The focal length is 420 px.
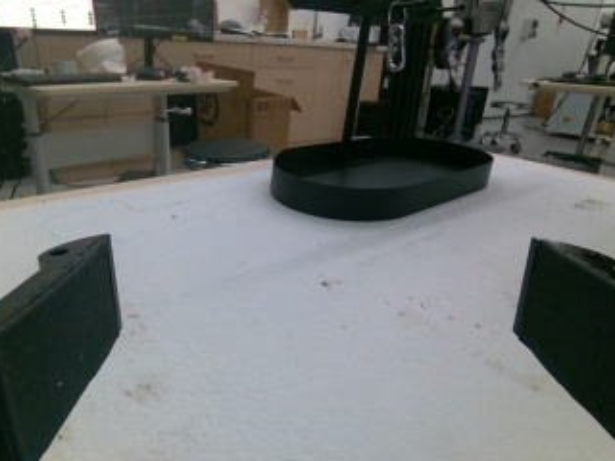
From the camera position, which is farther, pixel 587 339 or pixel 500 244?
pixel 500 244

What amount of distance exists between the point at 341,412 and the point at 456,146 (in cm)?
47.1

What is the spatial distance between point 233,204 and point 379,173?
0.206 meters

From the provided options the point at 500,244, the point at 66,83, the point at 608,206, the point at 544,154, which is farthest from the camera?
the point at 544,154

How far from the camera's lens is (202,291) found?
0.244m

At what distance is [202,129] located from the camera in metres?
2.572

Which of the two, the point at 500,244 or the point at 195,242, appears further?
the point at 500,244

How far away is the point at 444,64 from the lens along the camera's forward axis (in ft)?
11.185

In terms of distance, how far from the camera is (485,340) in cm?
22.4

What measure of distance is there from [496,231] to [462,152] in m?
0.217

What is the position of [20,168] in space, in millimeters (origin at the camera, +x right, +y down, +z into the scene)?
(-1661, -362, 2274)

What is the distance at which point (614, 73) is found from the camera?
1.975 m

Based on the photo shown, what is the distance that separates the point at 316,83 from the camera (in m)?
3.080

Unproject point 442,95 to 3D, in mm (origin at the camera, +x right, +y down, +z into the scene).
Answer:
(1195, -1207, 3807)

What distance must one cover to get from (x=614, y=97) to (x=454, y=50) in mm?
2050

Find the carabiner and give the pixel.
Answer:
(394, 50)

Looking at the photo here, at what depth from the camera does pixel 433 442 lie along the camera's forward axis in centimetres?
16.2

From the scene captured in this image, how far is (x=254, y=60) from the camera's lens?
268.6cm
